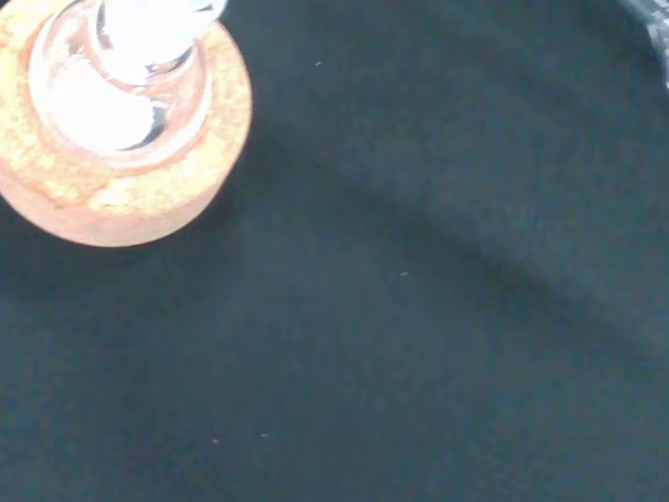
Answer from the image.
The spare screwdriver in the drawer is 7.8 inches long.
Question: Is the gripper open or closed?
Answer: Can't tell; no gripper is clearly visible

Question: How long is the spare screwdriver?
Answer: 7.8 inches

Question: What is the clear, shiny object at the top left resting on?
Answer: A round, orange-tan base

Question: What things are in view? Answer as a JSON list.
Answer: ["round orange-tan object", "clear glassy object", "dark cloth-like surface", "shiny clear or silvery object at the top right edge"]

Question: Which has the lower depth value, the spot at pixel x=464, y=21 or the point @ x=108, y=185? Tell me briefly.
Answer: The point @ x=108, y=185 is nearer the lens.

